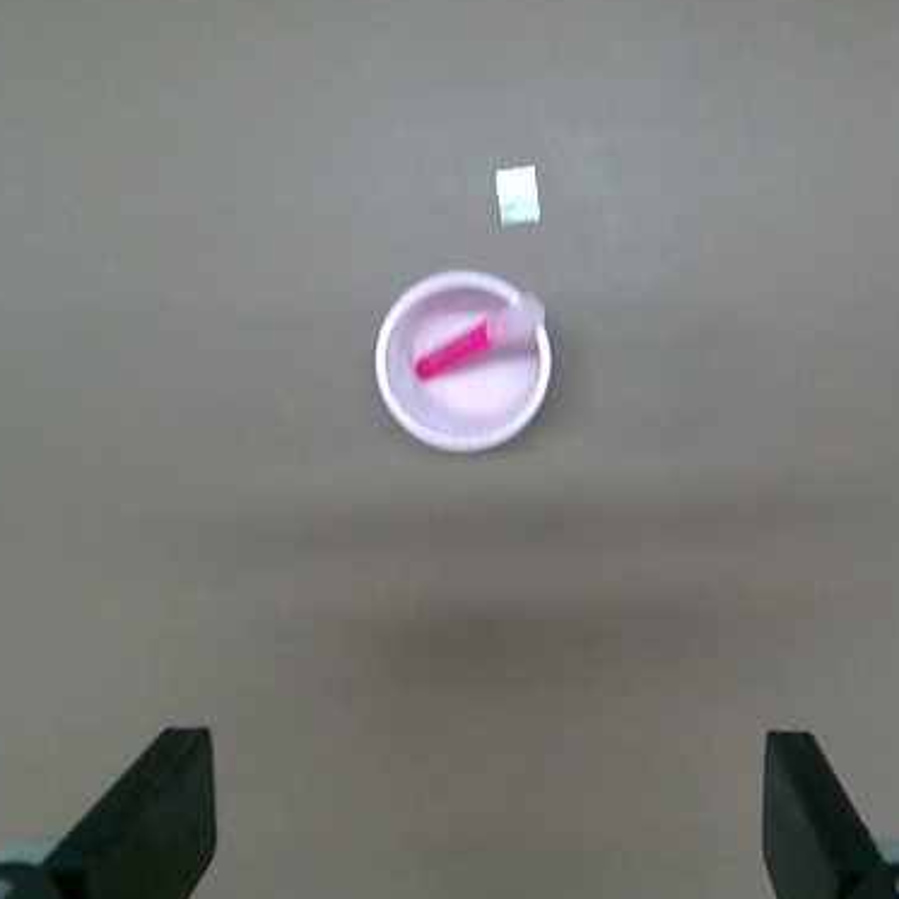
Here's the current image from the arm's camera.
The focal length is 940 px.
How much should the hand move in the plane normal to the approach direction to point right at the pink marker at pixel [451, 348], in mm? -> left 47 / up 58
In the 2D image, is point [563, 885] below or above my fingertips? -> below
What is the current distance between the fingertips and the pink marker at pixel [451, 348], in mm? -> 383
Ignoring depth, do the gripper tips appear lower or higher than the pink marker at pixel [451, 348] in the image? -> lower
